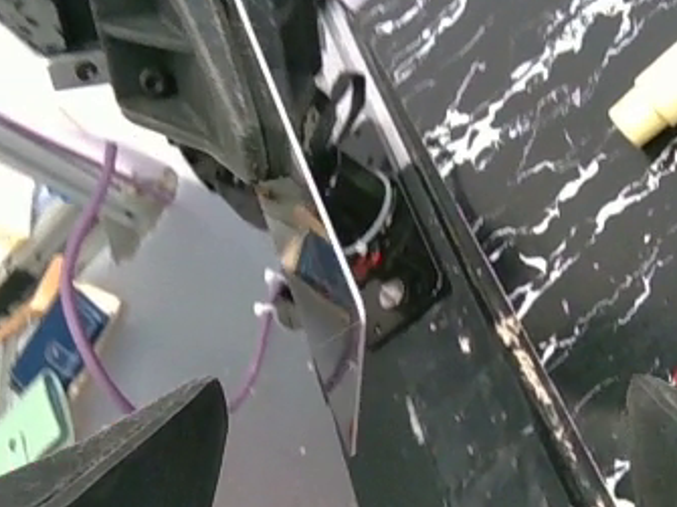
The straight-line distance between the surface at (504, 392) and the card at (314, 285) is 0.26 metres.
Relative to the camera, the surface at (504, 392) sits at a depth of 0.41 metres.
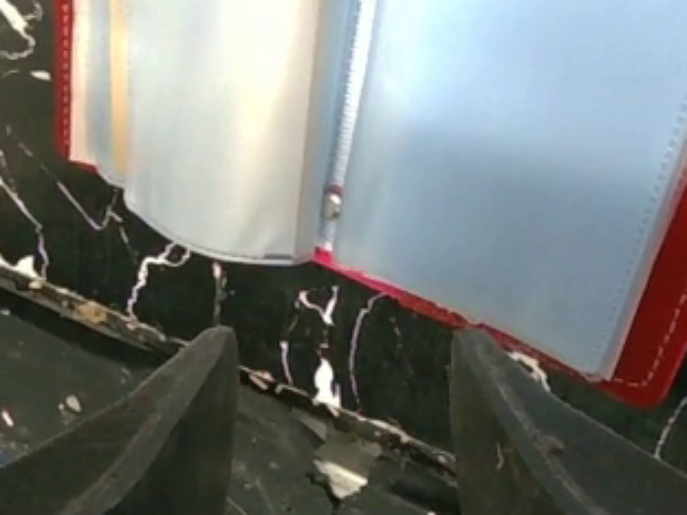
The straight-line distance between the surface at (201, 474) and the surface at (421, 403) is 0.09 metres.
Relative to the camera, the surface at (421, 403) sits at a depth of 0.21 metres.
